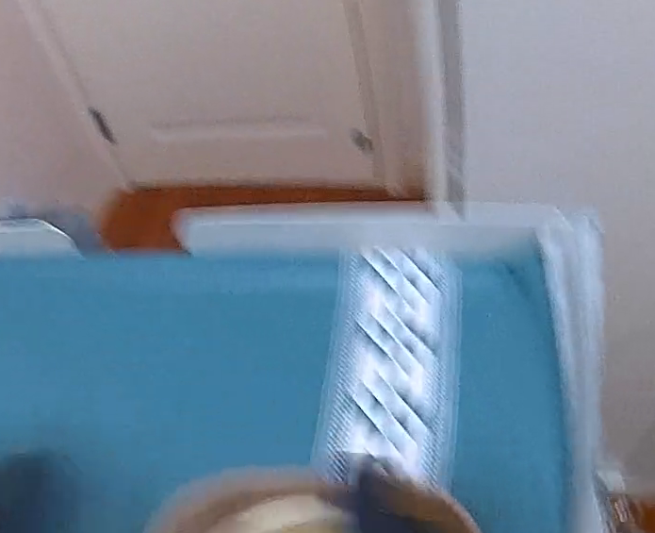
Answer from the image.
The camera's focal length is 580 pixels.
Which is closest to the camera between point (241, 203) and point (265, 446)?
Point (265, 446)
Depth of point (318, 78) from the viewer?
1.23 m
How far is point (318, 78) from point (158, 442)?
1.07 m
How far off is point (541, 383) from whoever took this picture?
0.28 m
